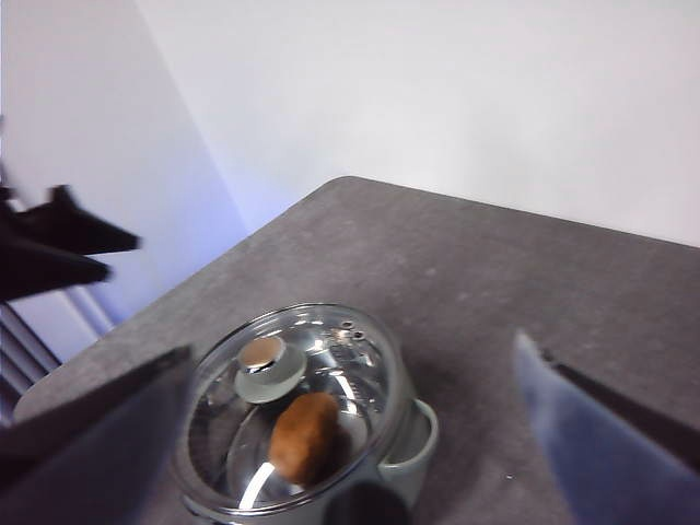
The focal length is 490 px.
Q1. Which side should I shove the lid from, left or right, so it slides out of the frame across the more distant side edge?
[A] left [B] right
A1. [A]

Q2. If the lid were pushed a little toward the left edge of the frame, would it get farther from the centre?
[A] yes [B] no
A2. [A]

